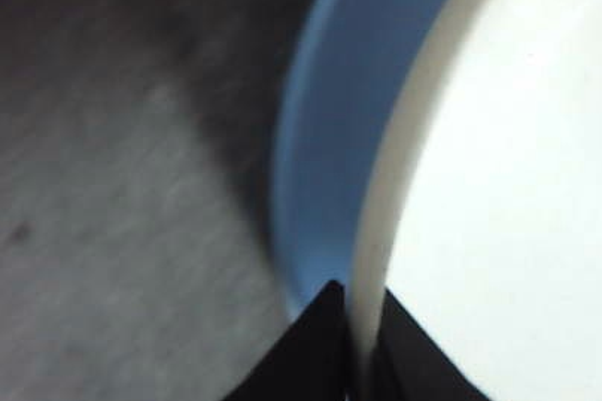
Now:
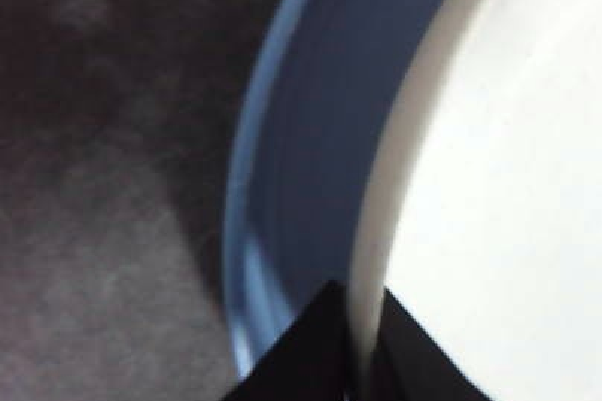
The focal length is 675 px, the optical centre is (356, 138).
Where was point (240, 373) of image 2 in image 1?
[269, 284]
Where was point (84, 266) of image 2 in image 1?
[156, 175]
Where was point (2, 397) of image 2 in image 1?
[82, 281]
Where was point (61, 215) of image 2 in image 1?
[143, 130]
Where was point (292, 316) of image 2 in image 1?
[314, 238]
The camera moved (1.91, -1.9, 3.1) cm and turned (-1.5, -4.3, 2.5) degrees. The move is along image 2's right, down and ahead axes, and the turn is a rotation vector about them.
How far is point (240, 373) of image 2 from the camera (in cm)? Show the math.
In image 1: (269, 284)
Lens distortion: small
With the camera's turn undone = (269, 284) rotated by (1.5, 4.3, -2.5) degrees = (326, 267)
Parallax in y = 267 - 373 = -106 px
Pixels from centre = 267 - 138 = 129 px
Depth = (focal length * move down - pixels from centre * move ahead) / parallax = (675 * (-1.9) - 129 * 3.1) / (-106) = (-1282.5 - 399.9) / (-106) = -1682.4 / (-106) = 15.9 cm
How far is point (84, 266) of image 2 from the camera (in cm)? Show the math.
In image 1: (156, 175)
Lens distortion: small
With the camera's turn undone = (156, 175) rotated by (1.5, 4.3, -2.5) degrees = (212, 164)
Parallax in x = 212 - 84 = 128 px
Pixels from centre = 212 - 356 = -144 px
Depth = (focal length * move right - pixels from centre * move ahead) / parallax = (675 * 1.91 - (-144) * 3.1) / 128 = (1289.25 - (-446.4)) / 128 = 1735.65 / 128 = 13.6 cm
